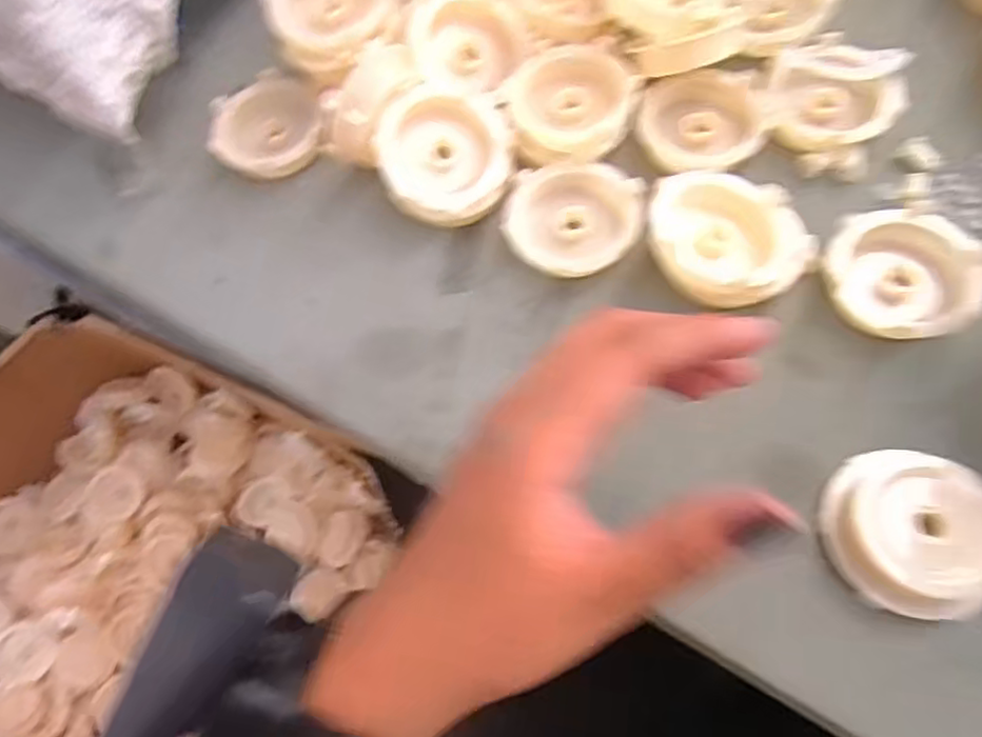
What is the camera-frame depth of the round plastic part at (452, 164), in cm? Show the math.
Edge pixels: (445, 87), (445, 227)
True size across the view ≈ 6.5 cm
Size in pixels = 227 − 87 = 140 px
Focal length ≈ 680 px
Depth = focal length × true size ÷ size in pixels = 680 × 6.5 ÷ 140 = 31.6 cm
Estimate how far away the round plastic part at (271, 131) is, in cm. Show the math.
Edge pixels: (209, 126), (322, 125)
True size across the view ≈ 5.8 cm
Size in pixels = √((322 − 209)² + (126 − 125)²) = 113 px
Depth = focal length × true size ÷ size in pixels = 680 × 5.8 ÷ 113 = 34.9 cm
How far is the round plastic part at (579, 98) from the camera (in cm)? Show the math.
Edge pixels: (502, 94), (637, 94)
True size across the view ≈ 6.3 cm
Size in pixels = 637 − 502 = 135 px
Depth = focal length × true size ÷ size in pixels = 680 × 6.3 ÷ 135 = 31.7 cm
